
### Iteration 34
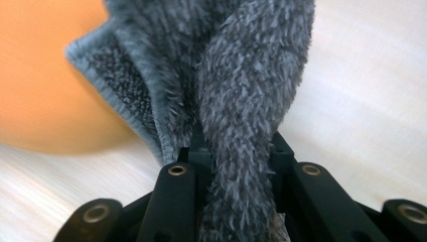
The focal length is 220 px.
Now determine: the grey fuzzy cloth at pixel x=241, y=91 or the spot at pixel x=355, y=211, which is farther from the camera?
grey fuzzy cloth at pixel x=241, y=91

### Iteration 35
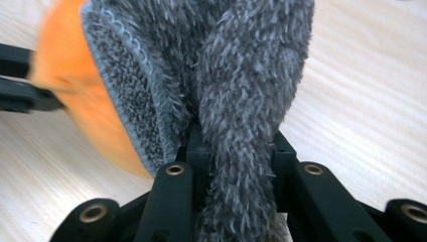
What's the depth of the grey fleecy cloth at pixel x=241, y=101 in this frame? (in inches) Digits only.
2.8
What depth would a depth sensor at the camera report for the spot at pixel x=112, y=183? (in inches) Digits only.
6.7
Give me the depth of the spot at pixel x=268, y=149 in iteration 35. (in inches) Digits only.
2.9

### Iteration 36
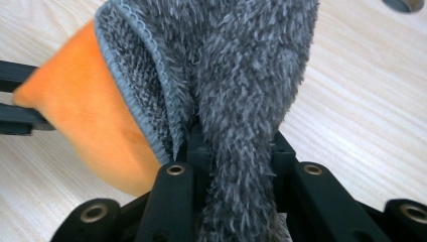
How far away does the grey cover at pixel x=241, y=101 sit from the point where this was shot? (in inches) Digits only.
2.9
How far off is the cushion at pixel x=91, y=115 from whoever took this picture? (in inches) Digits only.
3.6
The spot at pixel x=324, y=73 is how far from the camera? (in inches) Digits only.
8.6

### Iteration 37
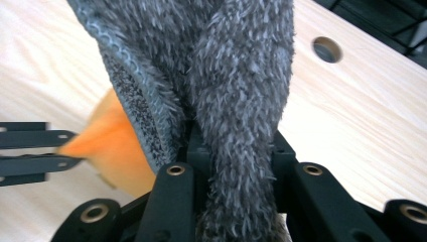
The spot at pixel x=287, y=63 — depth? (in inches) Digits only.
3.0
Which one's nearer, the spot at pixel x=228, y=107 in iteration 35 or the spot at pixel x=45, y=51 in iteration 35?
spot at pixel x=228, y=107 in iteration 35
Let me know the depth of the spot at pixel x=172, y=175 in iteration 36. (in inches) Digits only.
2.7
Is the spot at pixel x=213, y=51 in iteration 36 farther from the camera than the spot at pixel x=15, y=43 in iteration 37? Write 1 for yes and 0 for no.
0
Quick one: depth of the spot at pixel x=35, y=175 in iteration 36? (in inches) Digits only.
7.1
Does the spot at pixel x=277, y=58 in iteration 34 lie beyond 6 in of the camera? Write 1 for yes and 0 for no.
0
